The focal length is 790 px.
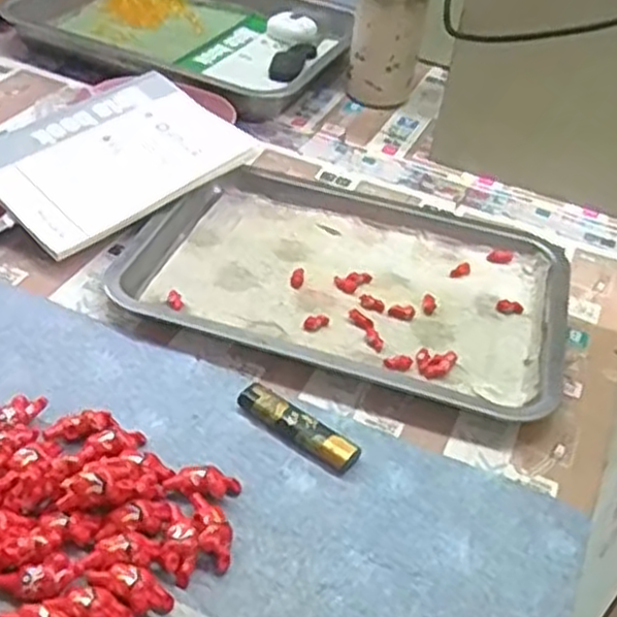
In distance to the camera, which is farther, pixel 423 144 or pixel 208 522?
pixel 423 144

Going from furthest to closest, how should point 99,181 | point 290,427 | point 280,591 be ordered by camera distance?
1. point 99,181
2. point 290,427
3. point 280,591

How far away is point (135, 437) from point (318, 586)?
0.438 ft

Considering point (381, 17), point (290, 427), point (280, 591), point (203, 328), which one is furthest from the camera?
point (381, 17)

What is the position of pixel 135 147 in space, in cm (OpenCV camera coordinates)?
(-14.0, -13.1, 63.7)

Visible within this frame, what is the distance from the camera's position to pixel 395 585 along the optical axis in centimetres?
41.3

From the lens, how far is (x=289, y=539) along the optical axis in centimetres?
42.5

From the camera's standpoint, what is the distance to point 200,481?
16.94 inches

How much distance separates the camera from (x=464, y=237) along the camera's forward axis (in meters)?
0.657

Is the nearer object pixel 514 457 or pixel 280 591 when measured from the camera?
pixel 280 591

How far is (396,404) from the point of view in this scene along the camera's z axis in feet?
1.671

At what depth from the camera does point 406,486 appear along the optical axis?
1.514ft

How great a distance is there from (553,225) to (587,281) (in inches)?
3.01

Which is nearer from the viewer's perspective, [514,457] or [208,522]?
[208,522]

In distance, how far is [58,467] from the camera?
1.391ft

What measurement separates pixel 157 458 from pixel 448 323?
240mm

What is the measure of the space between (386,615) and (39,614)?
0.550 ft

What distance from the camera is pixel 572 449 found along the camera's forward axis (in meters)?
0.500

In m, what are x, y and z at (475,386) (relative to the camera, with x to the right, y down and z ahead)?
(0.109, 0.051, 0.528)

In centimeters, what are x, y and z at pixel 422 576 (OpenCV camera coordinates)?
(6.0, 14.1, 42.0)

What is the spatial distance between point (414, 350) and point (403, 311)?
0.037 meters

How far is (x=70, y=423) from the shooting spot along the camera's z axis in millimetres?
451

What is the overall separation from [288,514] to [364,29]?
0.518 meters
